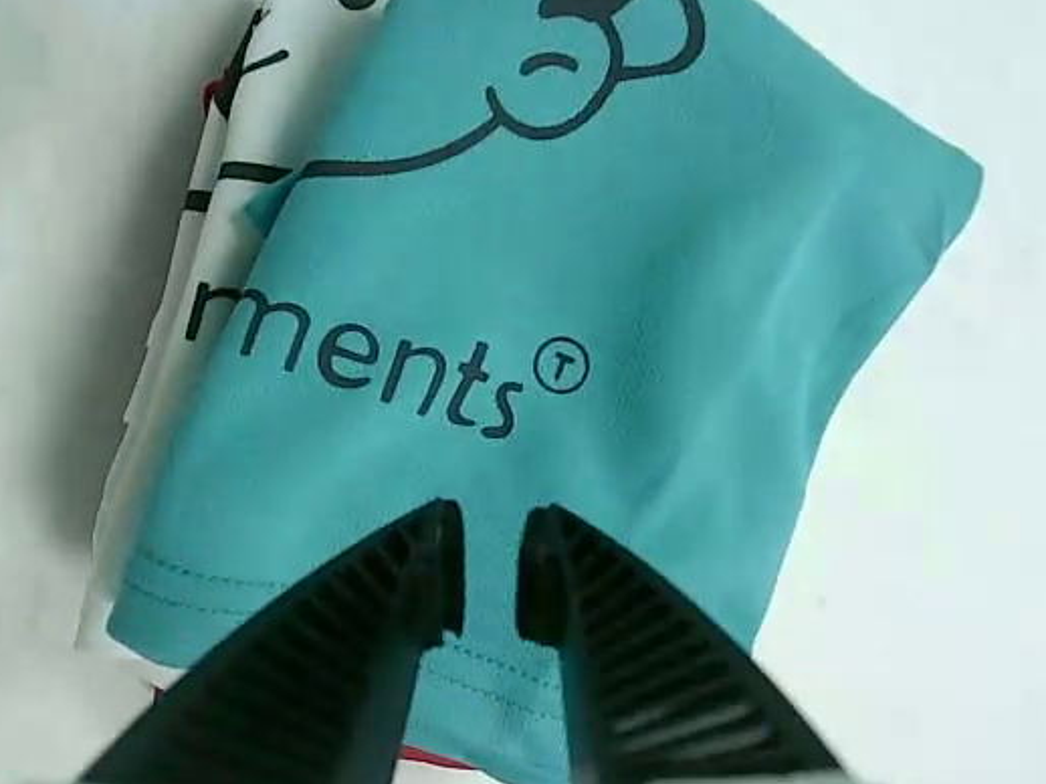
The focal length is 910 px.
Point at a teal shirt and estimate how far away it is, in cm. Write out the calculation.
Location: (544, 334)
Edges: (267, 235), (798, 505)
Apparent size = sqrt((798 - 267)^2 + (505 - 235)^2) = 596 px
Real size: about 12.4 cm
Depth = focal length * real size / apparent size = 910 * 12.4 / 596 = 18.9 cm
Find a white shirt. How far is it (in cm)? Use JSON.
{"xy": [200, 346], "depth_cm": 18.7}
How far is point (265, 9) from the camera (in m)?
0.196
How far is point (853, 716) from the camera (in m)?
0.321
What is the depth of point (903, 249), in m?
0.192
